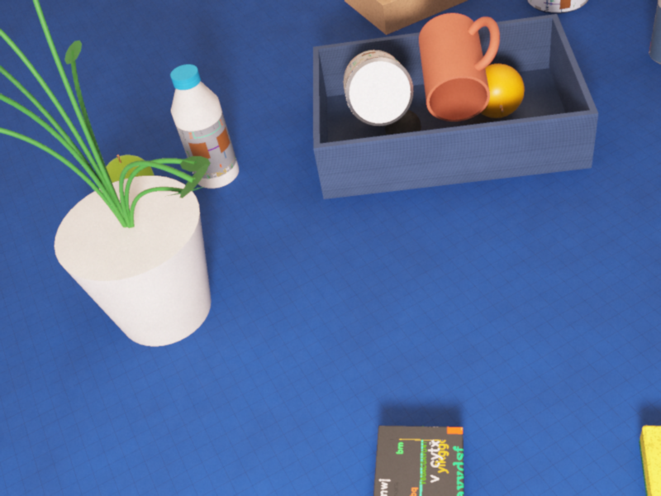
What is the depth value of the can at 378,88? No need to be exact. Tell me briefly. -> Maybe 0.85 meters.
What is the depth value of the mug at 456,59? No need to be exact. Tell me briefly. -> Maybe 0.86 meters.
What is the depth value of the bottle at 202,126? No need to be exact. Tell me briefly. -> Maybe 0.87 meters.
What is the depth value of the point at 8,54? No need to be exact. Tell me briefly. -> Maybe 1.23 meters.
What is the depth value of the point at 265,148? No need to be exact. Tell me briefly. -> Maybe 0.97 meters.
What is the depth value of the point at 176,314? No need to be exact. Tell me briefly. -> Maybe 0.75 meters.
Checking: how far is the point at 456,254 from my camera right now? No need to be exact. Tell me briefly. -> 0.81 meters.
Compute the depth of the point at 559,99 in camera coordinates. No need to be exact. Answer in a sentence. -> I'd estimate 0.95 meters.
